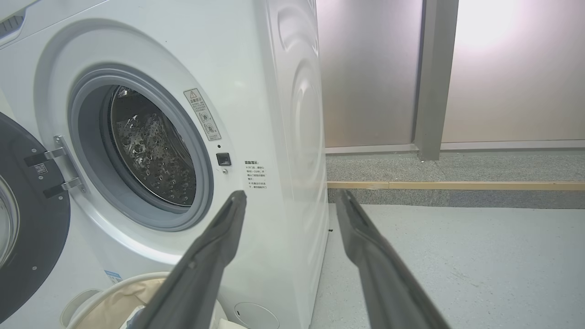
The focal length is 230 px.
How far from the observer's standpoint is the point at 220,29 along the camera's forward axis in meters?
0.281

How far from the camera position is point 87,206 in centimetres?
53.5

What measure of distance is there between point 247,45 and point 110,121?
1.394 ft

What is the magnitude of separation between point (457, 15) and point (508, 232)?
2.832 ft

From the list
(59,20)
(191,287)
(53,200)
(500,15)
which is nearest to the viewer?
(191,287)

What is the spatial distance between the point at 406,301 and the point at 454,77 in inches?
51.01

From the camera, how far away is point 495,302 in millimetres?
558

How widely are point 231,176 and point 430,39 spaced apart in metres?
1.066

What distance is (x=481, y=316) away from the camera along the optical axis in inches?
20.90

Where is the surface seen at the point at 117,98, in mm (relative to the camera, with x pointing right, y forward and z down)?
(-380, 485, -142)

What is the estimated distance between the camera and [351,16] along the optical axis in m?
1.032

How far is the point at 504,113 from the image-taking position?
1.031m

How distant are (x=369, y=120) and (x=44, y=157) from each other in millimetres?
1232

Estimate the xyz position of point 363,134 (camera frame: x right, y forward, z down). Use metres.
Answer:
(0.406, 1.248, -0.160)

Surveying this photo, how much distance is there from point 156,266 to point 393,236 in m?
0.764

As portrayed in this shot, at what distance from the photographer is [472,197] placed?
0.906 metres

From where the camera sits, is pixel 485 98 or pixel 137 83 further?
pixel 485 98

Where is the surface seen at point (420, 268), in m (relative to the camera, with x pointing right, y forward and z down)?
(0.409, 0.690, 0.331)

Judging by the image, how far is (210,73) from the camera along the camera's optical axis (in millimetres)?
306

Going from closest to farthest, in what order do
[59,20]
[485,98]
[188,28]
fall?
[188,28], [59,20], [485,98]

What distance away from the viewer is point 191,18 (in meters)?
0.285

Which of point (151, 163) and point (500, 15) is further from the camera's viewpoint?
point (500, 15)
